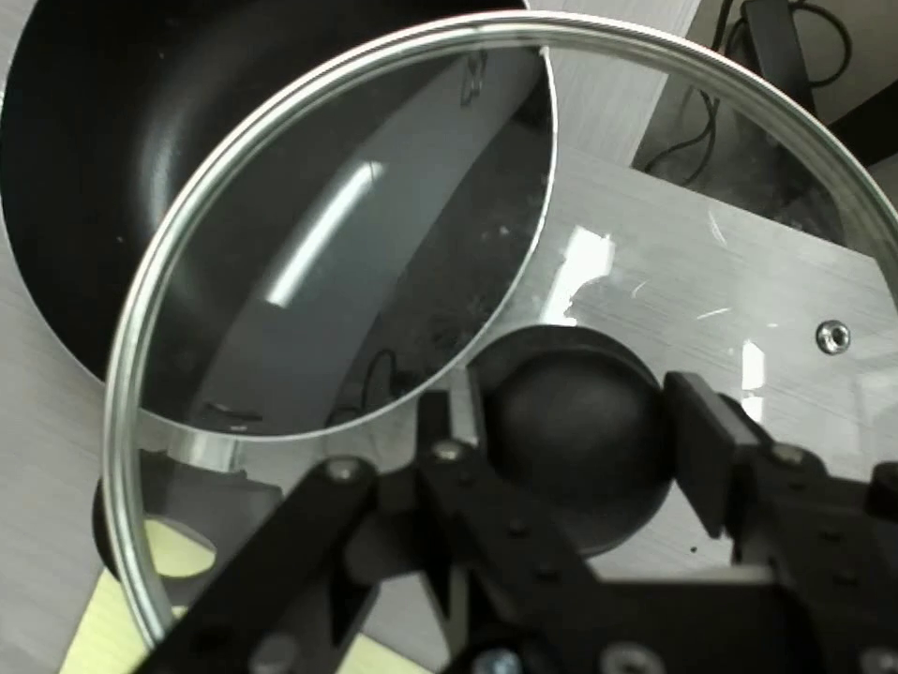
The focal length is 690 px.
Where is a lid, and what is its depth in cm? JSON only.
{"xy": [469, 192], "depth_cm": 22.4}
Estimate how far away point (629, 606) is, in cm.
8.0
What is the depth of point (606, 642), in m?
0.075
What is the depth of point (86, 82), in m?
0.335
